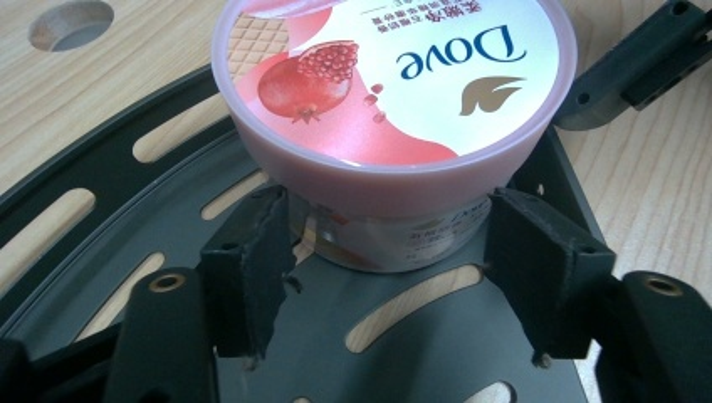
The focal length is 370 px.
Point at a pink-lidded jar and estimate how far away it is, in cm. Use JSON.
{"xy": [393, 113], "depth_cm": 7.2}
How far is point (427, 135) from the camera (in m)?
0.070
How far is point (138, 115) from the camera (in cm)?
13.4
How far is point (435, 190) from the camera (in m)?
0.079
